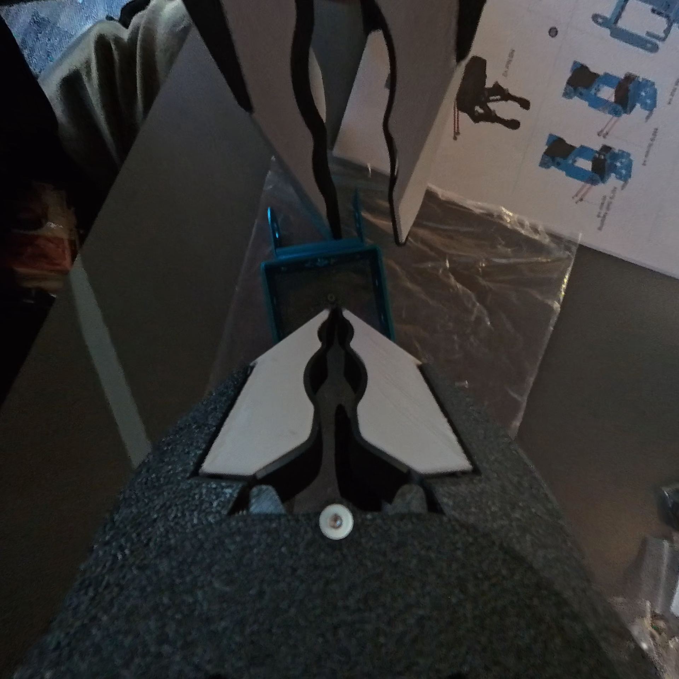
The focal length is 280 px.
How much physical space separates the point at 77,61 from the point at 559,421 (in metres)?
0.476

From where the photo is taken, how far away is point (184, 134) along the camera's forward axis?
14.9 cm

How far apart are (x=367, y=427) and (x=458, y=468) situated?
2.3 centimetres

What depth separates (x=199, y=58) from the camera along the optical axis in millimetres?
148

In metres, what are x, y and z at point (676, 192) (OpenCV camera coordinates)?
(0.194, -0.084, 0.164)

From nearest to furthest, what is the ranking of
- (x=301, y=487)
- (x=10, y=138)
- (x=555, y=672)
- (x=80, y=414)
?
(x=555, y=672), (x=301, y=487), (x=80, y=414), (x=10, y=138)

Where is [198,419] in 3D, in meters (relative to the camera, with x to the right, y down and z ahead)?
(-0.038, 0.021, 0.076)

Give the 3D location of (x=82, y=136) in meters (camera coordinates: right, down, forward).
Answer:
(-0.233, -0.184, 0.258)

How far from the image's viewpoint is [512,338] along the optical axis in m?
0.164

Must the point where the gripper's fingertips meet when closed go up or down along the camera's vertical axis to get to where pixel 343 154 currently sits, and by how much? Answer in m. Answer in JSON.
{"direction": "up", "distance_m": 0.085}

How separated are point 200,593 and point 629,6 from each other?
1.006 ft

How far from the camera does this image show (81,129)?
0.257 metres

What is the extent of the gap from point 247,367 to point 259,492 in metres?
0.044

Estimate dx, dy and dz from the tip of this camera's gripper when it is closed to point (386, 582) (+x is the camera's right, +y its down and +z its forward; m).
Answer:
(0.008, 0.053, -0.108)

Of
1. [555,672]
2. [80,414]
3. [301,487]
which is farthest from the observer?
[80,414]

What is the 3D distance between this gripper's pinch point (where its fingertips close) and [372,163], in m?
0.083

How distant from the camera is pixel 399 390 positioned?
0.085 meters

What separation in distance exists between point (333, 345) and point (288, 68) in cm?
11.4

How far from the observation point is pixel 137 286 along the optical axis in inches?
5.98

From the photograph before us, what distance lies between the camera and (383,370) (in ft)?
0.305

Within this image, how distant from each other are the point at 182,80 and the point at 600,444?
0.309 metres

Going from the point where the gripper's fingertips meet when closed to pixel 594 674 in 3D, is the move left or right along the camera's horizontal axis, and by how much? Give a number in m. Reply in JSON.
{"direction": "right", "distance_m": 0.033}

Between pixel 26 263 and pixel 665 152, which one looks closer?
pixel 665 152

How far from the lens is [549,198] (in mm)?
161

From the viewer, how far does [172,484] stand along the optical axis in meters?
0.061

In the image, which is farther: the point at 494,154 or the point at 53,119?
the point at 53,119
